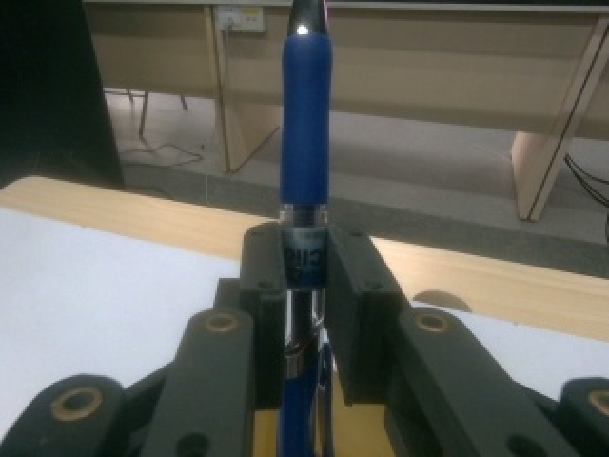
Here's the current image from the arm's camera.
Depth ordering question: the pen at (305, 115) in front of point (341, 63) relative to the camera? yes
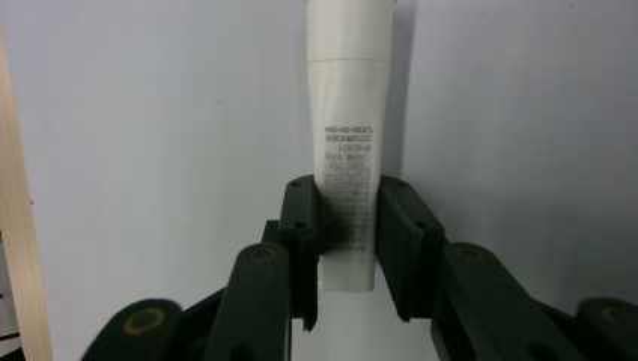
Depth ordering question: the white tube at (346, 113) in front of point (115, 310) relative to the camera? yes
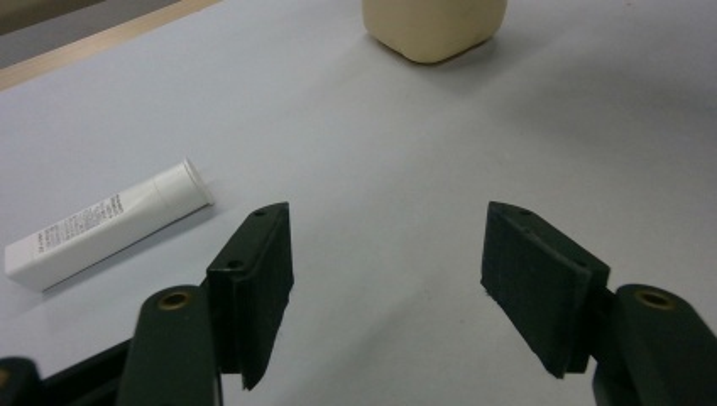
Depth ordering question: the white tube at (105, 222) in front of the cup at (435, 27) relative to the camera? yes
